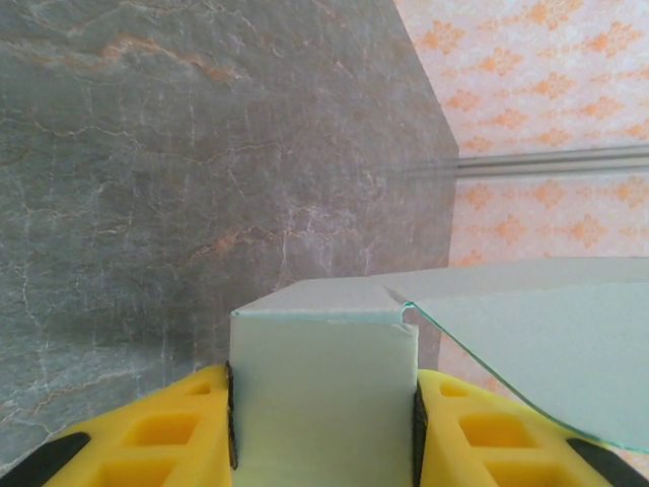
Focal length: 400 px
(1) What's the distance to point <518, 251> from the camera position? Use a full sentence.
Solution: Measured from the camera, point <518, 251> is 0.727 m away.
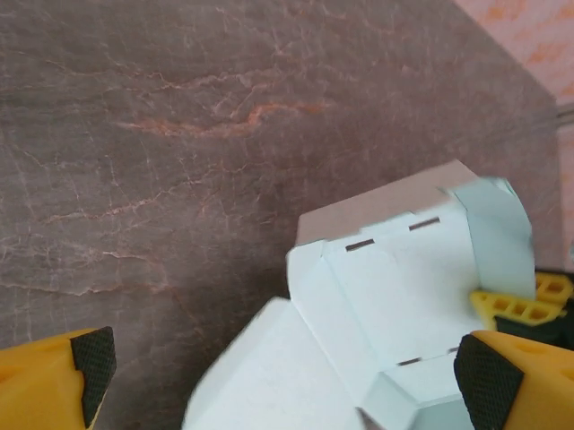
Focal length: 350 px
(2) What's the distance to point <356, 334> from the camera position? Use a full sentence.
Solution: Measured from the camera, point <356, 334> is 0.288 m away.
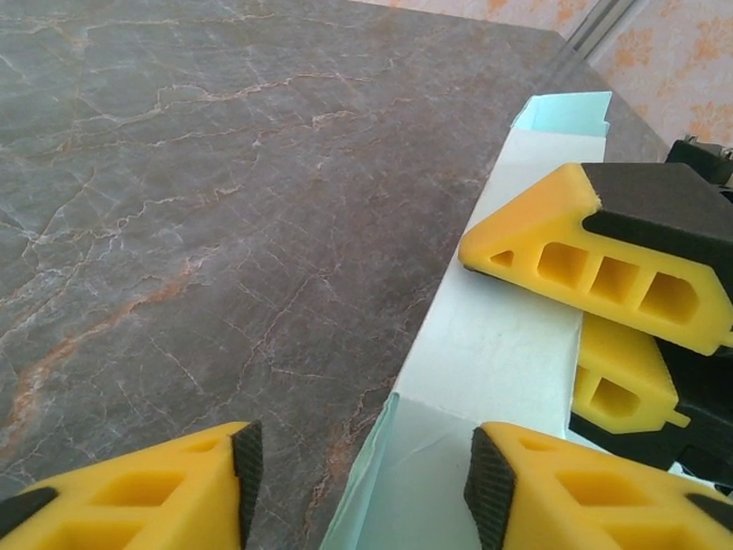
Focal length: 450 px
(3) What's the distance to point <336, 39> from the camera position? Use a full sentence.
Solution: Measured from the camera, point <336, 39> is 0.364 m away.
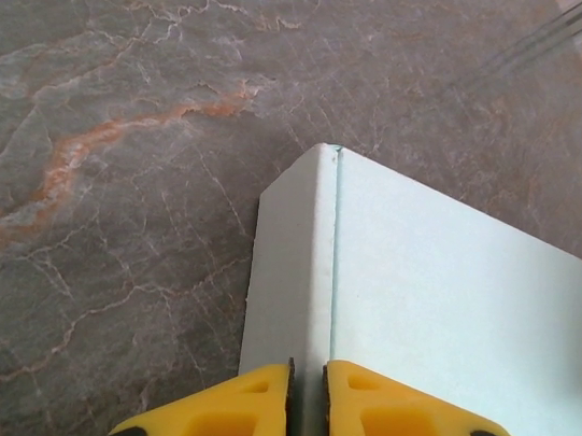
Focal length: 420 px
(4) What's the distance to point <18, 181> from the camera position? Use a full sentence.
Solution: Measured from the camera, point <18, 181> is 0.107 m away.
